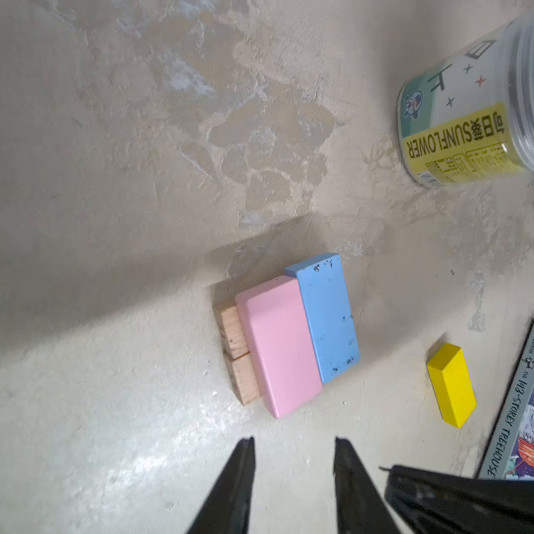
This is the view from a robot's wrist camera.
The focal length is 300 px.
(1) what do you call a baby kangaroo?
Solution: a joey
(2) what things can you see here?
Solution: there's a pink block, a blue block, some plain wooden pieces, a yellow block, a labelled container, part of a book and a black gripper.
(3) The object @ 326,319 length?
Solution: roughly 0.063 metres
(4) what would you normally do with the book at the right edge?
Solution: you'd normally read it for the story.
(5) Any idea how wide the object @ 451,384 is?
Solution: roughly 0.034 metres
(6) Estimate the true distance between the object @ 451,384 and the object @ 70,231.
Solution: roughly 0.278 metres
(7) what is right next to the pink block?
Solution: a light blue block is right beside it, with some bare wooden pieces on its other side.
